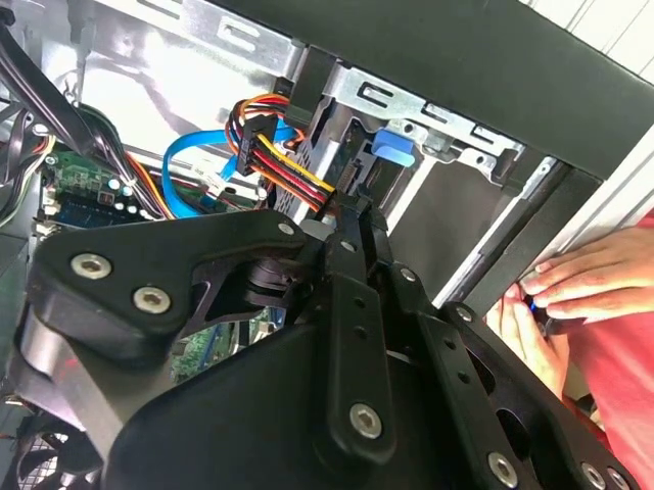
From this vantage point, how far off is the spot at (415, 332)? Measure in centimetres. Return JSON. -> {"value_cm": 10.1}
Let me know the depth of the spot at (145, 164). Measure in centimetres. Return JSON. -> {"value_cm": 31.2}
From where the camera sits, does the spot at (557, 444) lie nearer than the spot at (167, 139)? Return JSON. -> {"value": true}
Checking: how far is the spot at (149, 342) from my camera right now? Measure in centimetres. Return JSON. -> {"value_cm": 6.7}
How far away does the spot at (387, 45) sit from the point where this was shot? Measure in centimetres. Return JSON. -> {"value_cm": 12.3}
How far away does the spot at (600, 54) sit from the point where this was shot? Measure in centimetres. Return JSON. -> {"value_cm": 13.5}
